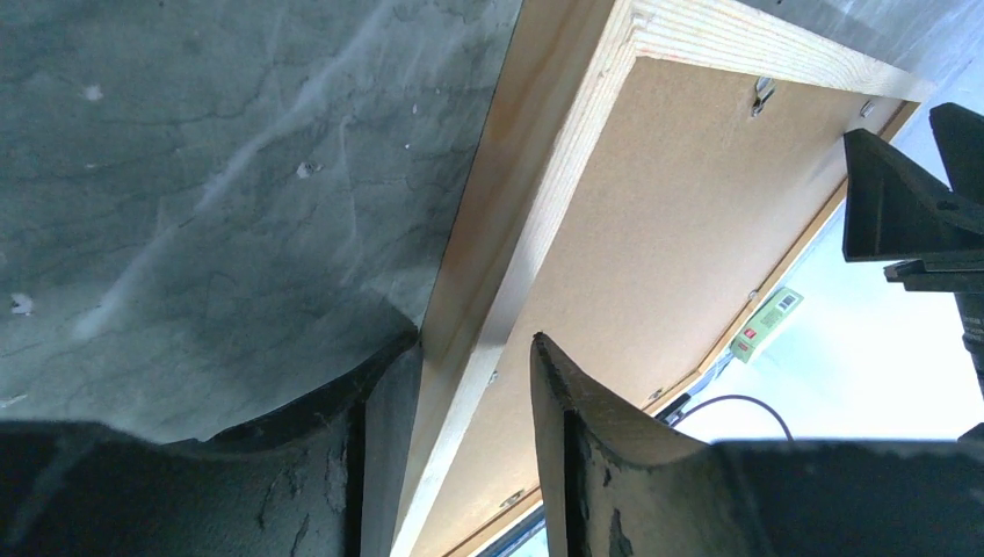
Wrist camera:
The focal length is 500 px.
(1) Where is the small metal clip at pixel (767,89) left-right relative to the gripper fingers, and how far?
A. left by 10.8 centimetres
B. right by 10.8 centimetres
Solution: B.
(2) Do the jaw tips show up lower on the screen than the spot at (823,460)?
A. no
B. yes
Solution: A.
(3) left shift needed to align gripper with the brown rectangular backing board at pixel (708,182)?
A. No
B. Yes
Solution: A.
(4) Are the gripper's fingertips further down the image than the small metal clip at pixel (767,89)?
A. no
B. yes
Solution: B.
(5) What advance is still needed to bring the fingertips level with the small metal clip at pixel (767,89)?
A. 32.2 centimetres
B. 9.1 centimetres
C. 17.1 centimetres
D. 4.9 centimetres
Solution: B.
